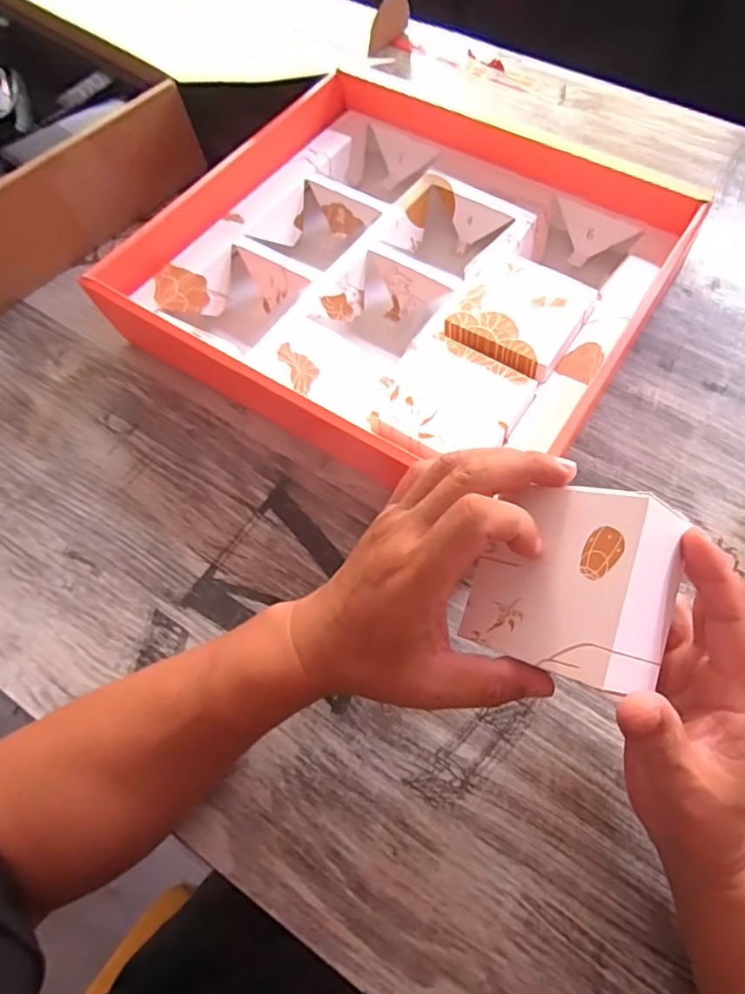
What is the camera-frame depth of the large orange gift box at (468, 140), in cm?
46.8
